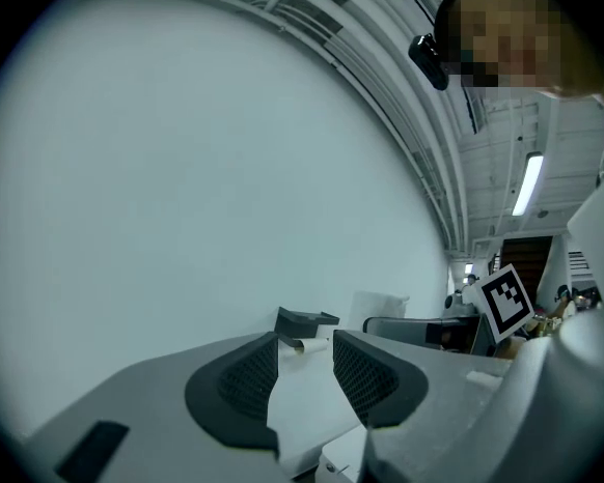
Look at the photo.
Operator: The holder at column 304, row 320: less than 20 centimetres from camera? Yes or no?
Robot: no
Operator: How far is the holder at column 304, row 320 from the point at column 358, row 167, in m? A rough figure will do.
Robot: 0.82 metres
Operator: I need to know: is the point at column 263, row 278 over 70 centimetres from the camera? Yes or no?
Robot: no
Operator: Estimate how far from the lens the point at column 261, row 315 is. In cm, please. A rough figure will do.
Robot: 40 centimetres
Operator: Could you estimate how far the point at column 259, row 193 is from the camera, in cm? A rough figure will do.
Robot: 45 centimetres
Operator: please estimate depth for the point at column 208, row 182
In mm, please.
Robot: 364 millimetres
